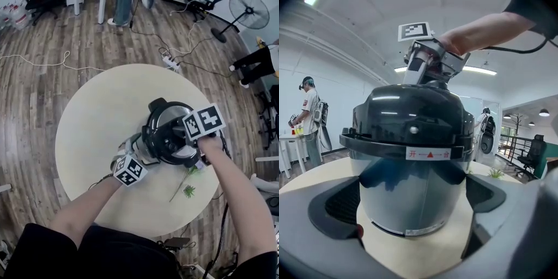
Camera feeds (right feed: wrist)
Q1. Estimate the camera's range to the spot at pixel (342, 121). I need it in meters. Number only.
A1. 2.099

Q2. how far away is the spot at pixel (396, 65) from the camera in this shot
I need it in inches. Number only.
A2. 116.6

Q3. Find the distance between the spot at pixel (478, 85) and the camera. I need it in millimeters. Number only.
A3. 2876

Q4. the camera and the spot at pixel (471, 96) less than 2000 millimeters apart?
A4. No.

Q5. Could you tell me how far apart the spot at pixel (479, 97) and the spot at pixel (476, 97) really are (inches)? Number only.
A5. 4.2

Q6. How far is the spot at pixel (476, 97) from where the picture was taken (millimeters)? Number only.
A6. 3015

